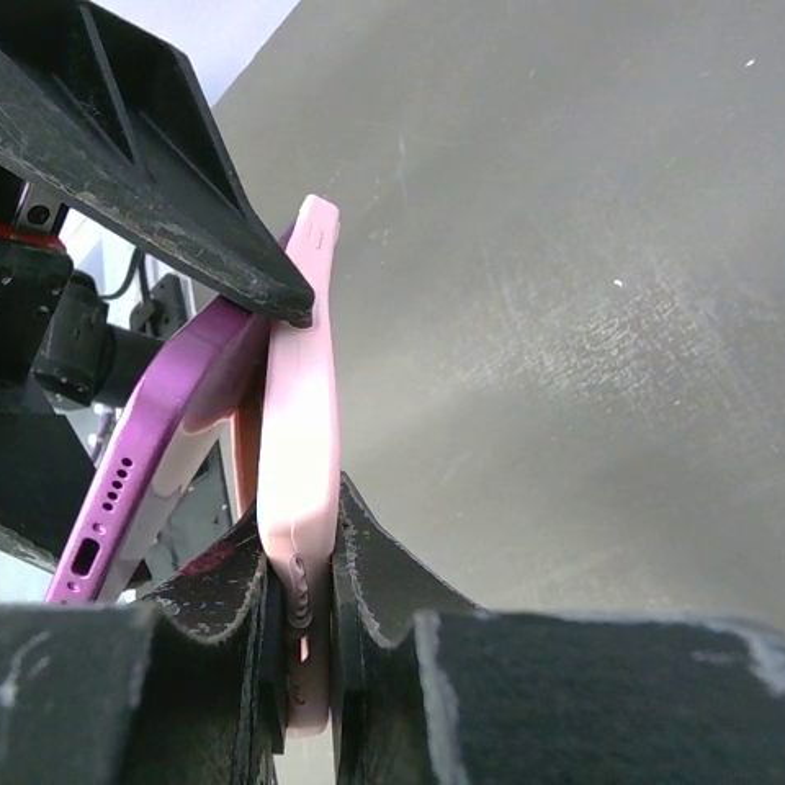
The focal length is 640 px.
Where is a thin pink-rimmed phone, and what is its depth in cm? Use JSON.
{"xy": [298, 481], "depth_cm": 9.2}
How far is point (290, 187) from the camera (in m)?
0.489
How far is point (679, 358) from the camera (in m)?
0.266
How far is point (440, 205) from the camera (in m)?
0.379
